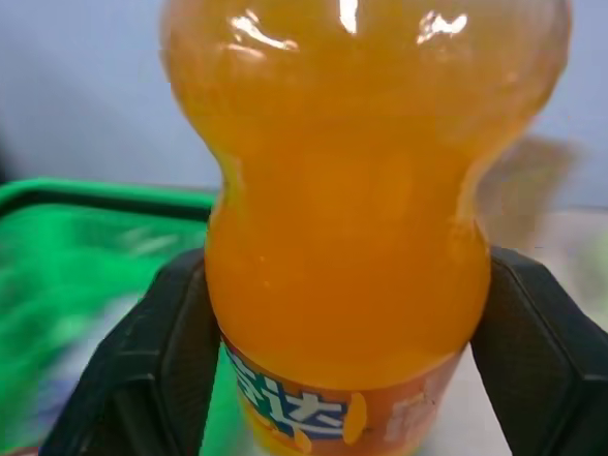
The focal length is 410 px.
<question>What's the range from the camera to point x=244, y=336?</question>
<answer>2.8 inches</answer>
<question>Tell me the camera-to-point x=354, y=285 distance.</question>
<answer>2.5 inches</answer>
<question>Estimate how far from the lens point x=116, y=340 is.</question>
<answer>2.5 inches</answer>
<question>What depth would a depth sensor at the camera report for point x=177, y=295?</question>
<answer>2.8 inches</answer>
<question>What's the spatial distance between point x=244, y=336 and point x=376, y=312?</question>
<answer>0.9 inches</answer>
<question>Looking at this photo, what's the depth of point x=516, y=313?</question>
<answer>2.8 inches</answer>
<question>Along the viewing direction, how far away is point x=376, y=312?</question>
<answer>2.5 inches</answer>
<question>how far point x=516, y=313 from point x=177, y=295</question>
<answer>2.3 inches</answer>
